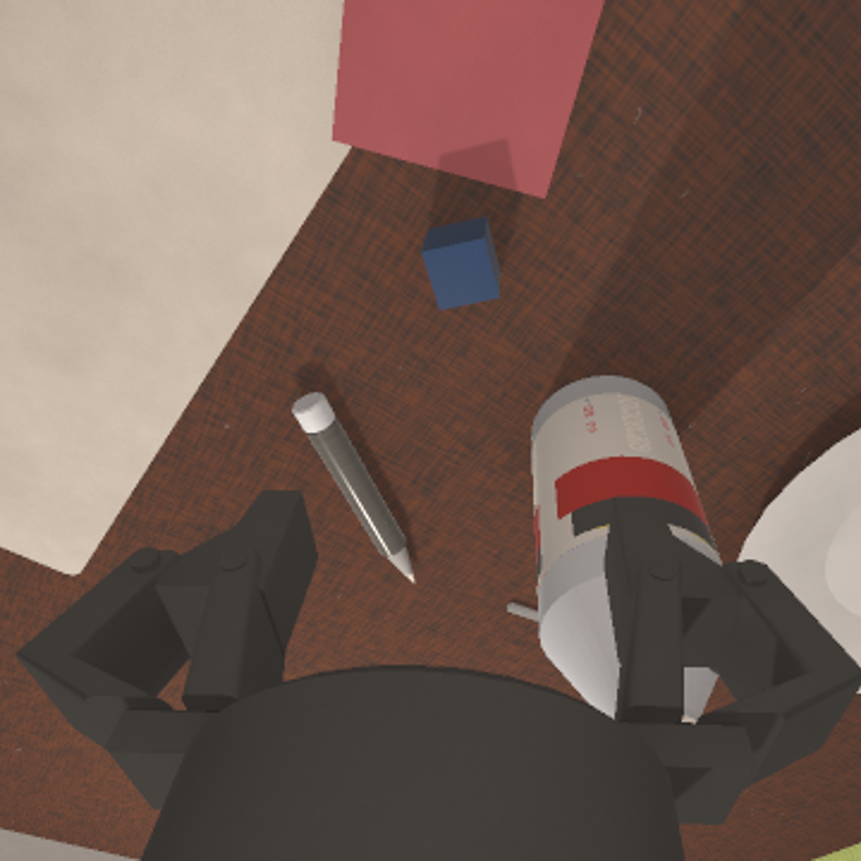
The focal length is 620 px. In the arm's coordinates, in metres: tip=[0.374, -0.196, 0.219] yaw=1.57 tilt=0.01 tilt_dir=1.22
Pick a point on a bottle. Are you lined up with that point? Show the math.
Bottle: at (575, 491)
Going straight down, the gripper lands at: (483, 269)
Offset right in the picture: about 0.036 m
Offset up in the picture: about -0.069 m
Picture right, in the arm's axes = (cos(yaw), sin(yaw)) = (cos(1.57), sin(1.57)) = (0.001, 1.000)
Picture up, in the arm's axes = (-sin(yaw), cos(yaw)) = (-1.000, 0.001)
Move = offset right * picture right + offset up * picture up = 0.036 * (0.001, 1.000) + (-0.069) * (-1.000, 0.001) = (0.069, 0.036) m
Goal = tip + move = (0.374, -0.196) + (0.069, 0.036) = (0.443, -0.160) m
Distance to move = sqrt(0.069^2 + 0.036^2) = 0.078 m
Lined up (within 0.02 m)? 0.078 >= 0.02, so no
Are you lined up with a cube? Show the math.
Cube: at (462, 264)
Going straight down, the gripper lands at: (483, 269)
Offset right in the picture: about -0.007 m
Offset up in the picture: about 0.002 m
Picture right, in the arm's axes = (cos(yaw), sin(yaw)) = (cos(1.57), sin(1.57)) = (0.001, 1.000)
Picture up, in the arm's axes = (-sin(yaw), cos(yaw)) = (-1.000, 0.001)
Move = offset right * picture right + offset up * picture up = -0.007 * (0.001, 1.000) + 0.002 * (-1.000, 0.001) = (-0.002, -0.007) m
Goal = tip + move = (0.374, -0.196) + (-0.002, -0.007) = (0.372, -0.203) m
Distance to move = sqrt((-0.002)^2 + (-0.007)^2) = 0.007 m
Lined up (within 0.02 m)? 0.007 < 0.02, so yes
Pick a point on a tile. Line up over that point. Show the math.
Tile: at (465, 84)
Going straight down, the gripper lands at: (483, 269)
Offset right in the picture: about -0.006 m
Offset up in the picture: about 0.058 m
Picture right, in the arm's axes = (cos(yaw), sin(yaw)) = (cos(1.57), sin(1.57)) = (0.001, 1.000)
Picture up, in the arm's axes = (-sin(yaw), cos(yaw)) = (-1.000, 0.001)
Move = offset right * picture right + offset up * picture up = -0.006 * (0.001, 1.000) + 0.058 * (-1.000, 0.001) = (-0.058, -0.006) m
Goal = tip + move = (0.374, -0.196) + (-0.058, -0.006) = (0.316, -0.202) m
Distance to move = sqrt((-0.058)^2 + (-0.006)^2) = 0.058 m
Lined up before moving (within 0.02 m)? 0.058 >= 0.02, so no
